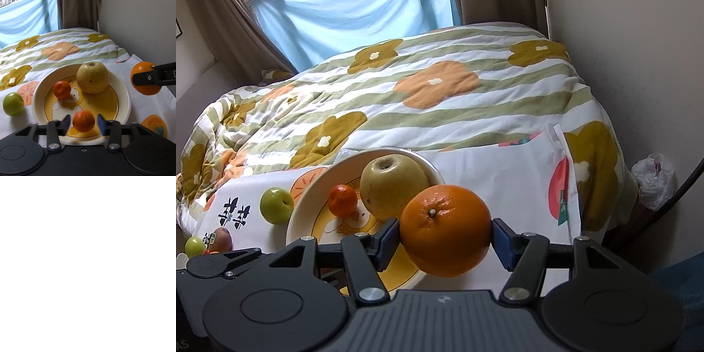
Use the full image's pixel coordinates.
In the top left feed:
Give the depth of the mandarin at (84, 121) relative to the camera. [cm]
Its depth is about 12.9 cm.
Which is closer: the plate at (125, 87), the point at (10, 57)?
The plate at (125, 87) is in front.
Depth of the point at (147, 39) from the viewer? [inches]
Maybe 25.5 in.
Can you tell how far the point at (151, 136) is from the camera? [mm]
The point at (151, 136) sits about 64 mm away.
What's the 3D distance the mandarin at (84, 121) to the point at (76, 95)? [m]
roughly 0.106 m
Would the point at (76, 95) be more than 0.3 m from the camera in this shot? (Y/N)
N
